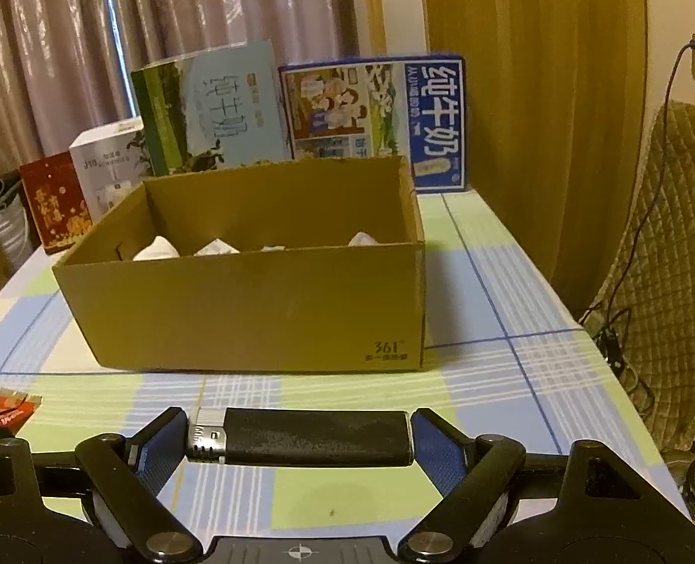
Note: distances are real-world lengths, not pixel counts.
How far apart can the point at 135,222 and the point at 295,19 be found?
1179 mm

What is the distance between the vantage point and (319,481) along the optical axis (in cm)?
30.1

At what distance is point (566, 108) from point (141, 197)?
76.5cm

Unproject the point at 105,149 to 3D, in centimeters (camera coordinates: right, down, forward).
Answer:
(-36.1, -20.8, 58.3)

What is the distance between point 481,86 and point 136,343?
0.68 metres

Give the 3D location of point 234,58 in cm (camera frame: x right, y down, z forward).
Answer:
(-14.7, -31.1, 54.3)

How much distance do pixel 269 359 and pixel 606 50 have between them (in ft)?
2.79

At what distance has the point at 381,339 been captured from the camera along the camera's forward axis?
1.208 feet

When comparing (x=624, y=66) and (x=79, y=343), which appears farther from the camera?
(x=624, y=66)

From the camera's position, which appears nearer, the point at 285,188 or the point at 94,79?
the point at 285,188

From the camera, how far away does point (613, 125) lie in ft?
2.54

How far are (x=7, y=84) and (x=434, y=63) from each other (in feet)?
5.09

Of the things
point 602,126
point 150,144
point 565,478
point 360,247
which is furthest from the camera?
point 602,126

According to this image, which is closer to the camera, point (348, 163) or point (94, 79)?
point (348, 163)

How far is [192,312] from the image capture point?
36.1 cm

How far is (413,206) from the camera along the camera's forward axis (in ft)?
1.23

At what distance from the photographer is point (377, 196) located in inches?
20.25

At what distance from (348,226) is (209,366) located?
0.24m

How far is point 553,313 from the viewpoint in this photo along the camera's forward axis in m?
0.44

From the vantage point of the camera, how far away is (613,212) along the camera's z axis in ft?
2.91

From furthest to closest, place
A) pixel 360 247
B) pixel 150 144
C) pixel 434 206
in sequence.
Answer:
pixel 434 206
pixel 150 144
pixel 360 247

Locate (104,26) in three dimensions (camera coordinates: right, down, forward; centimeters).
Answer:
(-79.9, -90.1, 117.1)

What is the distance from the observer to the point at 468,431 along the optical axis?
32.9 cm
